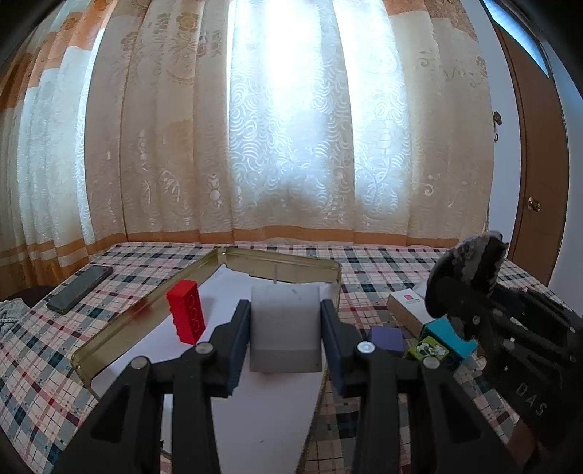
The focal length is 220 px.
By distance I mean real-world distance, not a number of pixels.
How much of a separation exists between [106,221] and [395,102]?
0.767 metres

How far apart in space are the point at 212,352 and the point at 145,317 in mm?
186

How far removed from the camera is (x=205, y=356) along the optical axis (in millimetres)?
72

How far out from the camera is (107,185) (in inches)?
16.53

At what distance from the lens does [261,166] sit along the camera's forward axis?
1.472ft

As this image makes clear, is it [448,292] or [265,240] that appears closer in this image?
[448,292]

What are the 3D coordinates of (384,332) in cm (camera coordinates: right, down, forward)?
(10.7, 8.9, 21.1)

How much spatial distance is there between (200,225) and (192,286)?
1.059 feet

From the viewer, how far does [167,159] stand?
0.428m

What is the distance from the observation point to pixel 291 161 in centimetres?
46.4

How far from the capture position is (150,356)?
0.178 m

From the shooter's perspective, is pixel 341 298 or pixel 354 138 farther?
pixel 354 138

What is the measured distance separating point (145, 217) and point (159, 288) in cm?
35.0

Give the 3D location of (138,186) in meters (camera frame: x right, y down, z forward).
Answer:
(-0.359, -0.153, 0.444)

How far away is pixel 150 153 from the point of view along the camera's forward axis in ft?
1.367

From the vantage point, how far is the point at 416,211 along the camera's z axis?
1.576 ft

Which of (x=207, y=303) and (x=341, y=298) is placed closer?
(x=207, y=303)
